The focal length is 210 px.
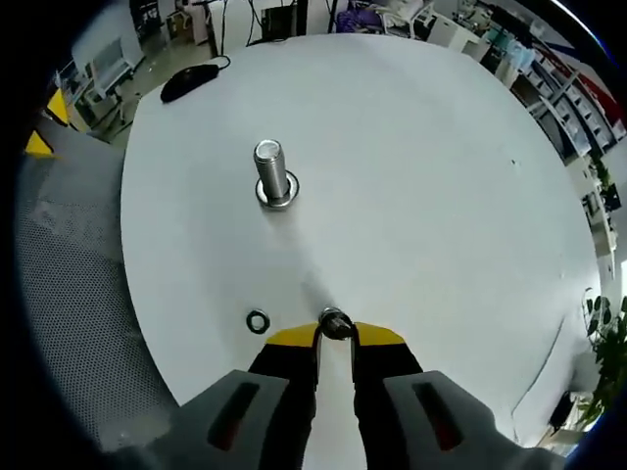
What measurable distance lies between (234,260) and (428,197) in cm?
19.6

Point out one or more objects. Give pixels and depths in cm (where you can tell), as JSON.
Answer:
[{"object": "threaded steel stud", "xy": [273, 174], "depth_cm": 13.3}, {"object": "white table", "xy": [422, 196], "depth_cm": 19.5}, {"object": "grey mesh chair", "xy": [70, 274]}, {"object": "small metal washer", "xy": [334, 323], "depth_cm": 12.0}, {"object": "black mouse", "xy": [191, 80], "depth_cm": 21.7}]

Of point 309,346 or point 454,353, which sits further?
point 454,353

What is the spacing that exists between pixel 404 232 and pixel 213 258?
17.0 centimetres

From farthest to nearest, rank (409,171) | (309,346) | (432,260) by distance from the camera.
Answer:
(409,171), (432,260), (309,346)

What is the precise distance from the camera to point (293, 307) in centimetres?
15.1

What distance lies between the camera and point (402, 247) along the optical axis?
17.5 cm

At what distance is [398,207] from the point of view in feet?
0.615

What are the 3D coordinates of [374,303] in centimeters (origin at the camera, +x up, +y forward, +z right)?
(-5.6, 15.8, 3.9)

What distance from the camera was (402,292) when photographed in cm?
16.3

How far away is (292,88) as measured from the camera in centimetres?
23.3

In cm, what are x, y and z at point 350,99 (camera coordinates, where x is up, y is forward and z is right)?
(18.0, 23.4, 3.1)

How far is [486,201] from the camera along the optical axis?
0.679ft

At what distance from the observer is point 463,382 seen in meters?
0.137

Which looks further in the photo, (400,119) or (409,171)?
(400,119)

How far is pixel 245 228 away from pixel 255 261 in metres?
0.031

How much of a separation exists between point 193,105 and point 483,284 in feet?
1.458

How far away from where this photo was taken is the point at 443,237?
0.183 meters
